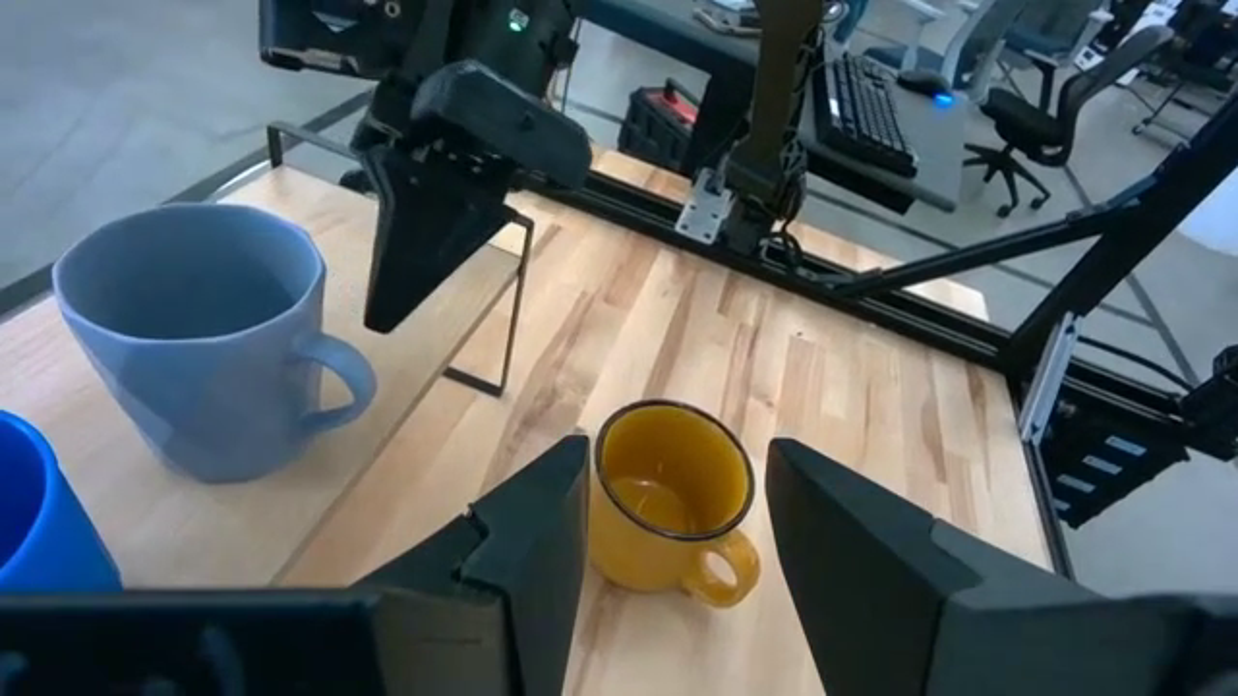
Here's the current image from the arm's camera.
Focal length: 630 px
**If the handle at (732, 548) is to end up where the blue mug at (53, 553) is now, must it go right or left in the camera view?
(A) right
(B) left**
B

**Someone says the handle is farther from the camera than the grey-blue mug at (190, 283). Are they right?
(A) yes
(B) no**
A

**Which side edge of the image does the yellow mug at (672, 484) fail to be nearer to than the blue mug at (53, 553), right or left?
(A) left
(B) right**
A

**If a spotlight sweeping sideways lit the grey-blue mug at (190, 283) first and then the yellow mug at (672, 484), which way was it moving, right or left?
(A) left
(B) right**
B

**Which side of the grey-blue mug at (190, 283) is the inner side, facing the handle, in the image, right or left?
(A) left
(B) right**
B

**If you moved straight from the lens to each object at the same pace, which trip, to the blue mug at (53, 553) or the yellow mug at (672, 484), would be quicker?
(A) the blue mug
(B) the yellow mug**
A

